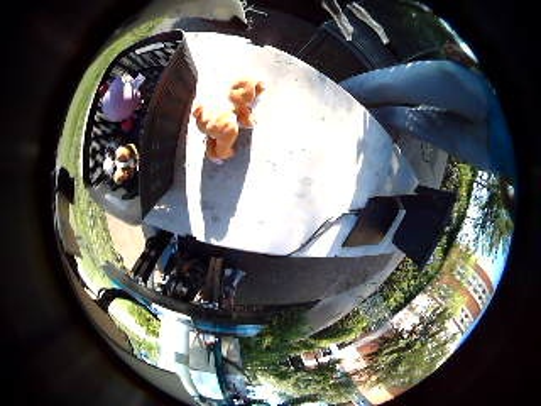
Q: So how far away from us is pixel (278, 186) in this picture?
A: 33.9 centimetres.
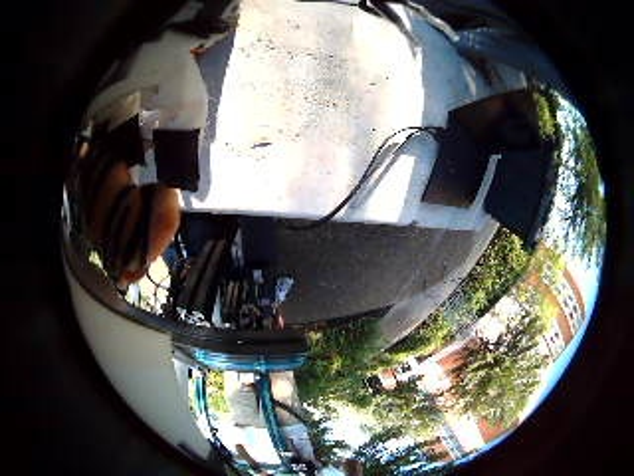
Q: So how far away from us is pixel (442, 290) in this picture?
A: 249.2 centimetres.
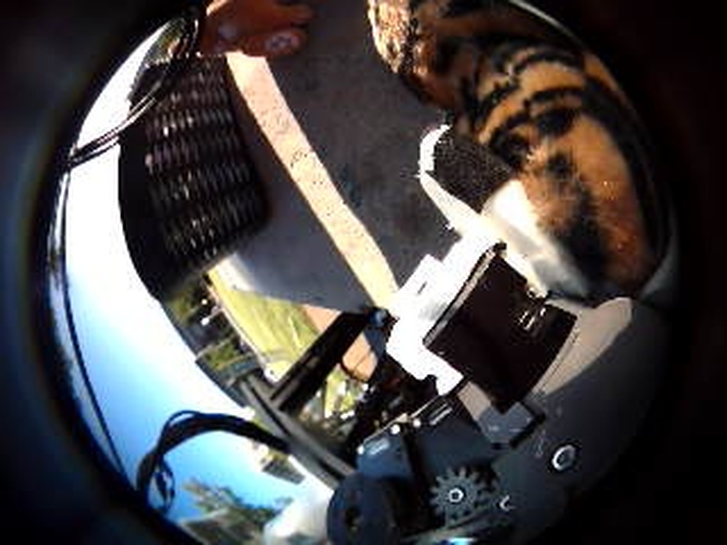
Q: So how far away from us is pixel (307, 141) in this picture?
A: 11.0 centimetres.
